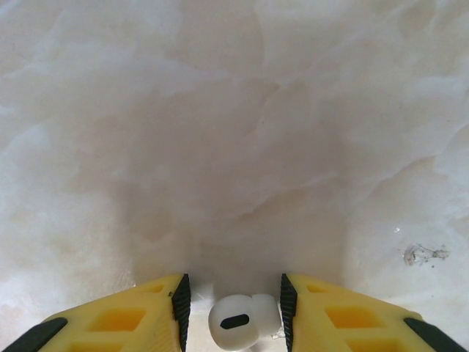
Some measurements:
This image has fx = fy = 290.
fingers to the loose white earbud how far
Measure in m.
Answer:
0.011 m
